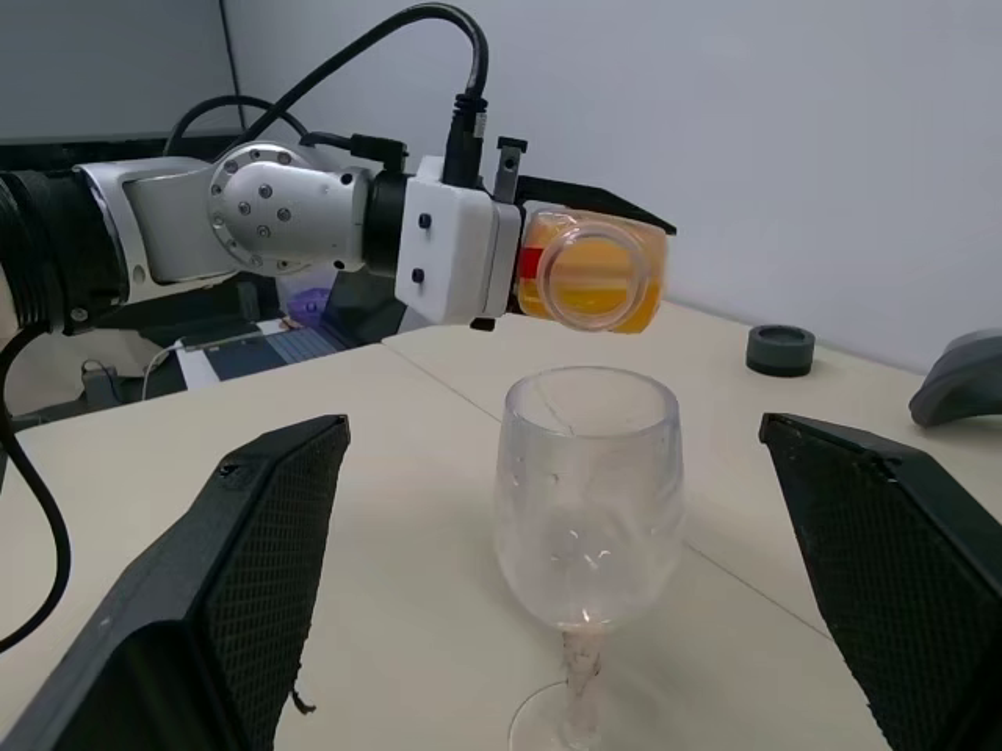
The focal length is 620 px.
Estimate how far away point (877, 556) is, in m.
0.07
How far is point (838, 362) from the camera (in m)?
0.64
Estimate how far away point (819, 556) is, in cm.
8.7
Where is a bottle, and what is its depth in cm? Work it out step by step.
Location: (589, 273)
Endpoints: (519, 259), (661, 283)
Apparent size = √((661 − 519)² + (283 − 259)²) = 144 px
True size ≈ 5.4 cm
Depth = focal length × true size / apparent size = 620 × 5.4 / 144 = 23.2 cm
